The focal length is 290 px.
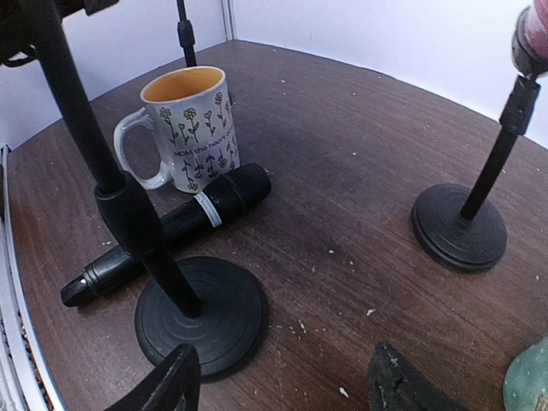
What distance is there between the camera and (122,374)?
183 mm

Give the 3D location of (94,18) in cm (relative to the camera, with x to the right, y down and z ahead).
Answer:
(-43.7, -44.0, 49.6)

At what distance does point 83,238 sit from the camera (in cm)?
28.2

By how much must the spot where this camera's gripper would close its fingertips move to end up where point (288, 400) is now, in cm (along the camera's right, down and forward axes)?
(0.6, 8.5, 8.1)

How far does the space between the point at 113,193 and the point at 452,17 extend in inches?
23.16

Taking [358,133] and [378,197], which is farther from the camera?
[358,133]

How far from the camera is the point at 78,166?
0.38 meters

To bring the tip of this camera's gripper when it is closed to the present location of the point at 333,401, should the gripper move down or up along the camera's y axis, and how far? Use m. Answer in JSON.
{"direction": "down", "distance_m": 0.085}

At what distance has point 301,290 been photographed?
0.771 ft

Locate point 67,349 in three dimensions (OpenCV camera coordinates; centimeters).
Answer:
(-19.3, 13.3, 19.2)

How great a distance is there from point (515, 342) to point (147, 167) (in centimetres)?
46.0

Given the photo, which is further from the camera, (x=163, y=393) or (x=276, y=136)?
(x=276, y=136)

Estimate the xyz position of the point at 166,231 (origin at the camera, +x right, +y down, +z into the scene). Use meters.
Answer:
(-0.100, 0.025, 0.247)

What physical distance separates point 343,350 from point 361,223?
0.13 metres

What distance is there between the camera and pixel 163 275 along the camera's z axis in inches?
6.14

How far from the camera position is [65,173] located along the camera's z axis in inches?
14.61

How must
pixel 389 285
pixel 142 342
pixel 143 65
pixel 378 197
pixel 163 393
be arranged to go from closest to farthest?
pixel 163 393 → pixel 142 342 → pixel 389 285 → pixel 378 197 → pixel 143 65

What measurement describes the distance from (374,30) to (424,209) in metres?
0.46

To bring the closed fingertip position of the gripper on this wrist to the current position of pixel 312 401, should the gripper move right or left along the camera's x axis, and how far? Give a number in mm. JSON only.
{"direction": "right", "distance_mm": 22}

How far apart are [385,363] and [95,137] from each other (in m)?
0.13

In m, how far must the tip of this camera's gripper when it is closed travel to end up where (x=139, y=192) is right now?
0.09

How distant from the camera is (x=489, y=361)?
170 mm

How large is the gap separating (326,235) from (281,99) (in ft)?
0.94

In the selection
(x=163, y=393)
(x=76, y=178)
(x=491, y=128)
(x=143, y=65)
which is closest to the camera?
(x=163, y=393)

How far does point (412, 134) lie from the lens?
1.261ft

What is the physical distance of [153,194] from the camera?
1.064 feet

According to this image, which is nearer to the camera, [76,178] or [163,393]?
[163,393]
